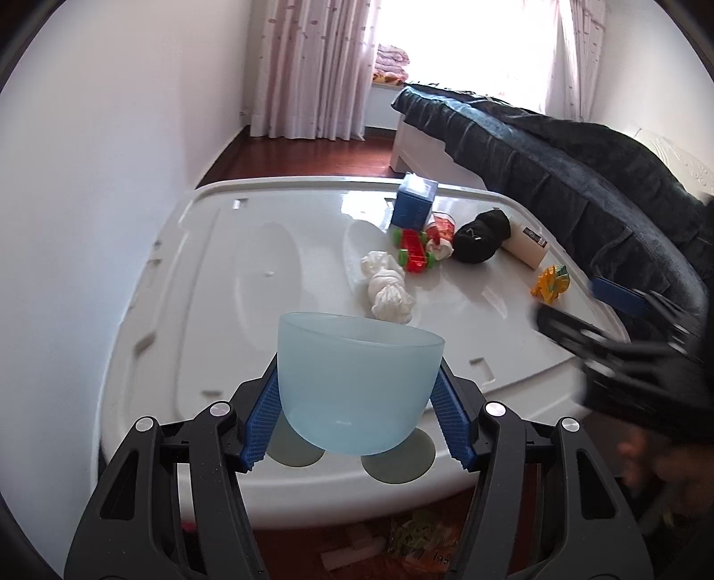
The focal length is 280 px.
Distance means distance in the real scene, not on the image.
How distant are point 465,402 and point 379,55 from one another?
2221 mm

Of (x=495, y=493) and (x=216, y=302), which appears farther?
(x=216, y=302)

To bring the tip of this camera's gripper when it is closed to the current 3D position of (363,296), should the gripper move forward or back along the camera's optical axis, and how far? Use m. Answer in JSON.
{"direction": "forward", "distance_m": 0.136}

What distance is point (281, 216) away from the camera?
1.127ft

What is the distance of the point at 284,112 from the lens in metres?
1.52

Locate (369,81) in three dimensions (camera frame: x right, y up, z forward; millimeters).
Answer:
(69, 1415, 1480)

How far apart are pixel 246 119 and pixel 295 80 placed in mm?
448

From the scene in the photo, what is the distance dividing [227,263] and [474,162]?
2.353ft

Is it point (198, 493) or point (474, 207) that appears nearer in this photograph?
point (198, 493)

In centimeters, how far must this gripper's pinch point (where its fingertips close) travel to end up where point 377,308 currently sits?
10.5

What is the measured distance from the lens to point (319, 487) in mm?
137

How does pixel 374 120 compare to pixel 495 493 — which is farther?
pixel 374 120

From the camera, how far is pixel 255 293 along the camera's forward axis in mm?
248

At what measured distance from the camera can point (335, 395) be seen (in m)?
0.08

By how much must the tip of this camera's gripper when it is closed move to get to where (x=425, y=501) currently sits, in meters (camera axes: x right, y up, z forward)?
(0.046, -0.112, 0.015)

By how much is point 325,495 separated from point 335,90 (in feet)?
6.43

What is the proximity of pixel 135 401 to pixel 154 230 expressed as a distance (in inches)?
26.61

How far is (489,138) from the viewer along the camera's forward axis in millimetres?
598

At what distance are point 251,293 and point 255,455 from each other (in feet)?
0.66

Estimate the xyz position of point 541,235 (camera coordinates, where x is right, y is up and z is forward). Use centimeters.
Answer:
(34.3, 10.2, 42.7)

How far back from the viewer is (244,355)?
201mm

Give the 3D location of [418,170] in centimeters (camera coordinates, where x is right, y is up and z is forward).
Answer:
(26.7, 53.6, 113.7)

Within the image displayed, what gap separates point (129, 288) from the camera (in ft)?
1.61

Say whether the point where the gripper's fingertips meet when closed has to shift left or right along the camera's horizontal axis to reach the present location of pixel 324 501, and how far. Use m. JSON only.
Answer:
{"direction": "left", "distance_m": 0.021}

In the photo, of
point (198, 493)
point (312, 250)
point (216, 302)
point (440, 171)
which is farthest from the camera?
point (440, 171)

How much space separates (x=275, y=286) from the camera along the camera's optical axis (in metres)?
0.26

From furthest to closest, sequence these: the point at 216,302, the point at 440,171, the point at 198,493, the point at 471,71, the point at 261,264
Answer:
the point at 471,71 → the point at 440,171 → the point at 261,264 → the point at 216,302 → the point at 198,493
